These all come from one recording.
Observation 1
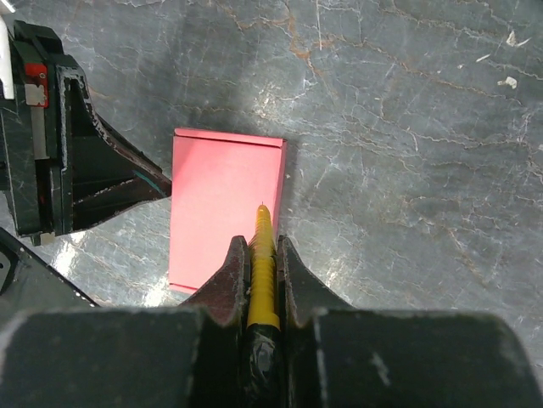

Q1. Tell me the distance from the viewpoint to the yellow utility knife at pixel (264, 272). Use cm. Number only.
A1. 11.2

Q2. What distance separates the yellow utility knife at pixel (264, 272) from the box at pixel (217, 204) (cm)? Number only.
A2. 14.0

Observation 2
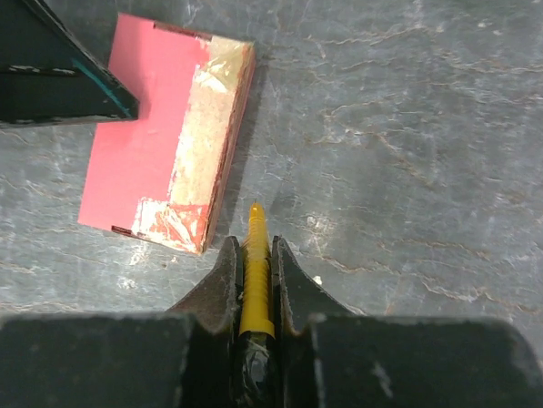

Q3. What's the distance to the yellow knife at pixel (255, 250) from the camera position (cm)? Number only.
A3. 13.5

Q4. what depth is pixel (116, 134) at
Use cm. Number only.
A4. 20.9

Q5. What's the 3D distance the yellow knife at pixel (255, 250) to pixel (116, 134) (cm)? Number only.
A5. 12.8

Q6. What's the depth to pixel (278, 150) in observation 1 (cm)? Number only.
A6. 22.6

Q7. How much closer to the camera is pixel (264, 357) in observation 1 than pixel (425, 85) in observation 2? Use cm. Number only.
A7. 15.0

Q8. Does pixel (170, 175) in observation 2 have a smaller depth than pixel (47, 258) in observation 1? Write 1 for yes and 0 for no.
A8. 1

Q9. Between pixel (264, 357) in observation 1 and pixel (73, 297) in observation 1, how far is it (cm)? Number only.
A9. 33.1

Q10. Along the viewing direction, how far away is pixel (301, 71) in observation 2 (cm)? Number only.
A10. 22.8

